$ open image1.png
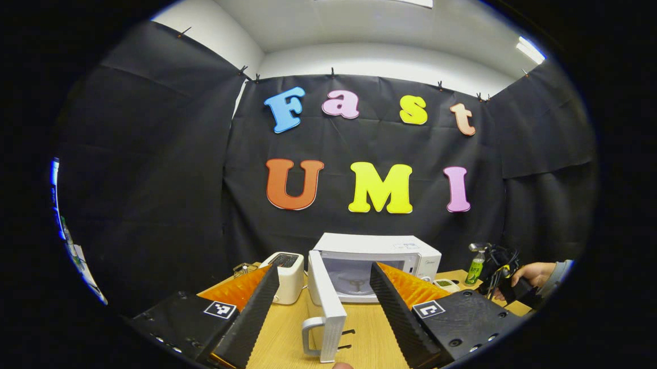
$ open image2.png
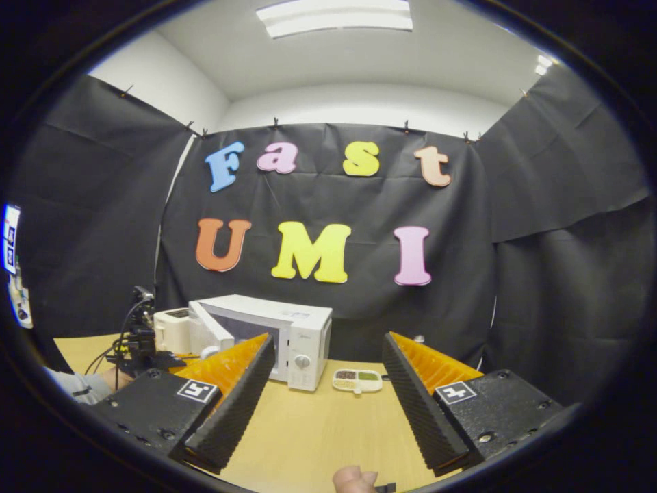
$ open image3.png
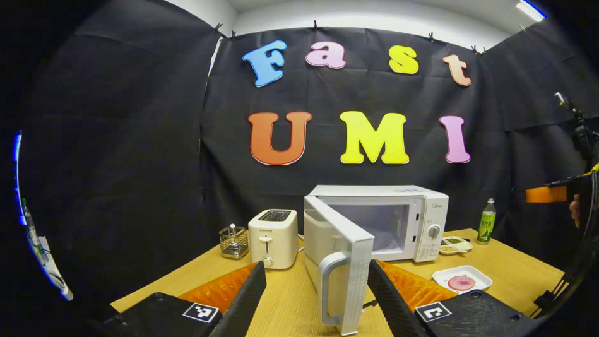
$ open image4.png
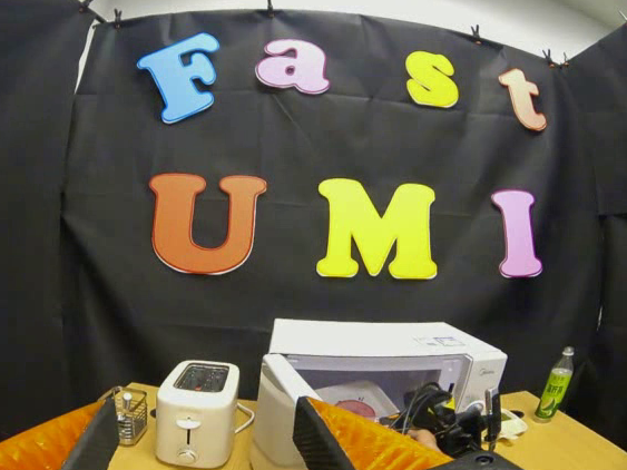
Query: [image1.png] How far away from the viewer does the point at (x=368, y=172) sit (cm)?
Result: About 91.6 cm
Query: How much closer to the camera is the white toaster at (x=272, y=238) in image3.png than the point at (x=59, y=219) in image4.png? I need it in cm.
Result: 31.7 cm
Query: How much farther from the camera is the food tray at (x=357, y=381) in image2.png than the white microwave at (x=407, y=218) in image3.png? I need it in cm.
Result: 10.3 cm
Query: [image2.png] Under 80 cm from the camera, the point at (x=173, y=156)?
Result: No
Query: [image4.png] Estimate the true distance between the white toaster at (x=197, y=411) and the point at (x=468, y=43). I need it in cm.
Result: About 149.6 cm
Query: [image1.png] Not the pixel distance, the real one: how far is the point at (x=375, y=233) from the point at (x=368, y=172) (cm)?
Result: About 35.3 cm
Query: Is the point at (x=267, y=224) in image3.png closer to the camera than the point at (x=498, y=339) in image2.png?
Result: Yes
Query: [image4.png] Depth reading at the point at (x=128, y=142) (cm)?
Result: About 89.5 cm
